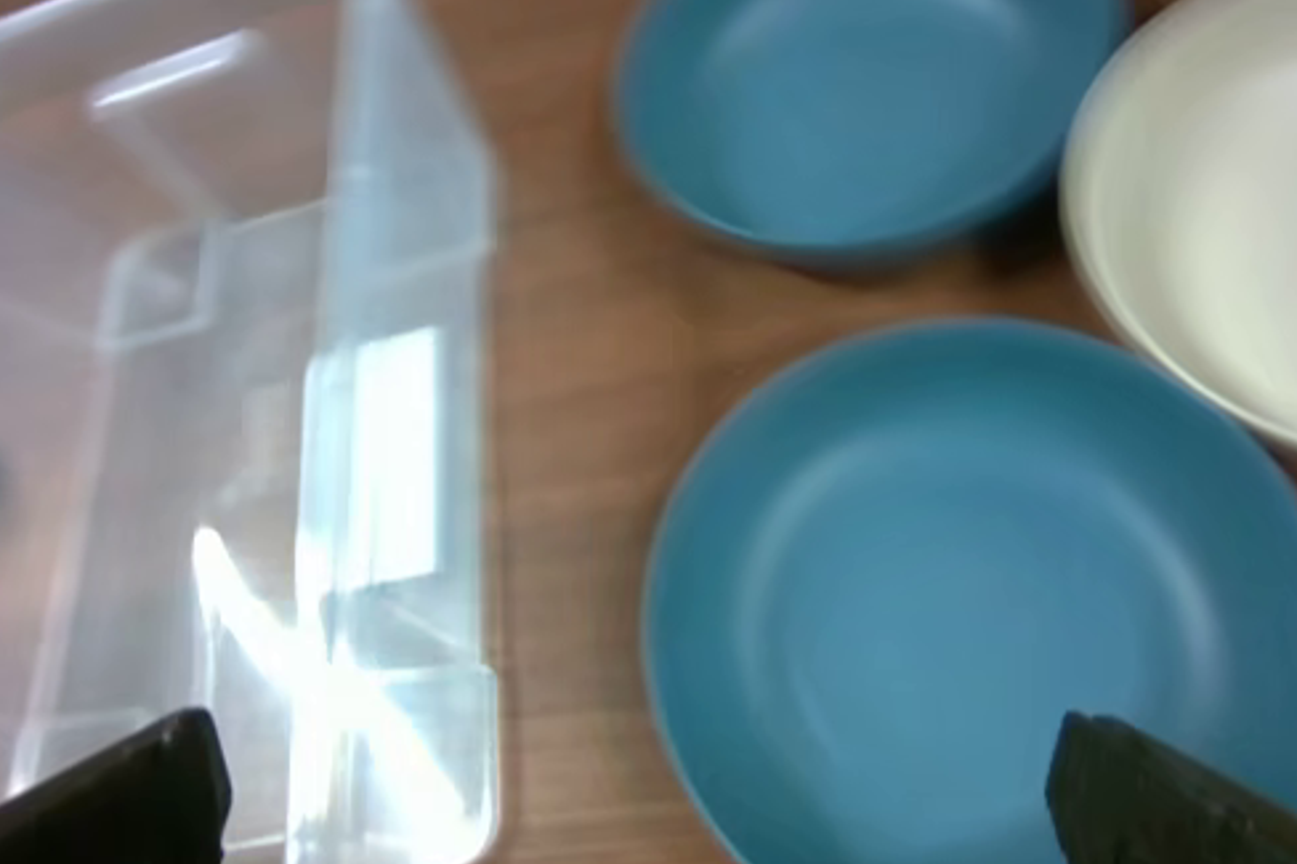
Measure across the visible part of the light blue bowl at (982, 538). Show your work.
Physical size: about 20.6 cm
Edges: (673, 754), (1287, 485)
Size in the image = sqrt((1287 - 673)^2 + (754 - 485)^2) = 670 px
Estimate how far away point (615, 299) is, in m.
0.404
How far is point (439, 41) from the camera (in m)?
0.511
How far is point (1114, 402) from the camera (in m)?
0.292
